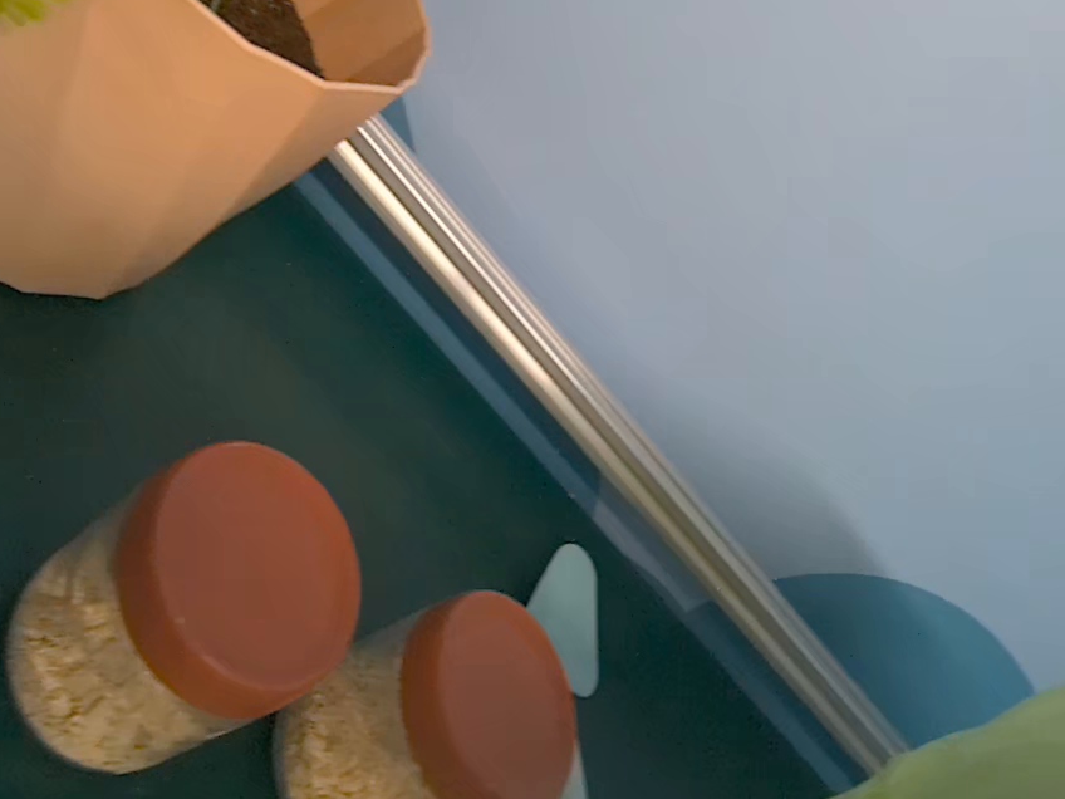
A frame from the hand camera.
Question: If a pan meant to centre the rust-red lid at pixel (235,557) went the wrong way, which edge of the view would the rust-red lid drift toward, left or right?
Answer: left

Question: If a hand at the photo's centre reaches for the jar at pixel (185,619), does it go right or left?
Answer: left

